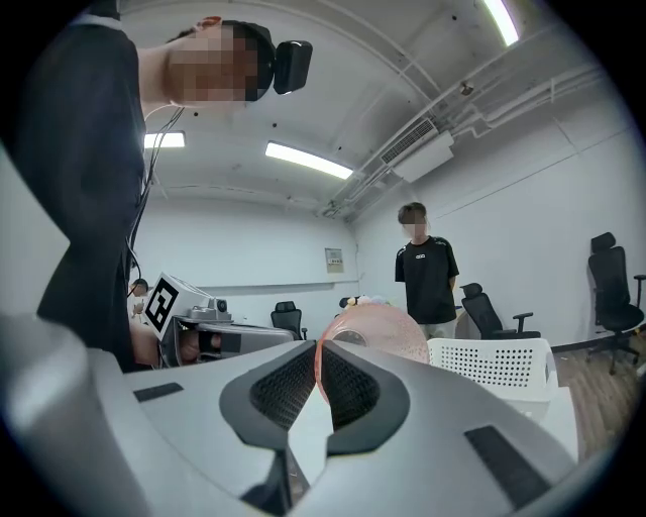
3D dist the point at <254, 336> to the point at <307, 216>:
3.3 metres
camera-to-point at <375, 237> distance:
3.2 metres
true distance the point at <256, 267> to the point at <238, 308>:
0.8 metres
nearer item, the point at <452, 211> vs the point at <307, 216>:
The point at <452, 211>
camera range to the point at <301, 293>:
2.9 metres
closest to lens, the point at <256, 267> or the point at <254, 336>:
The point at <254, 336>
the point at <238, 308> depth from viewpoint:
2.3 metres
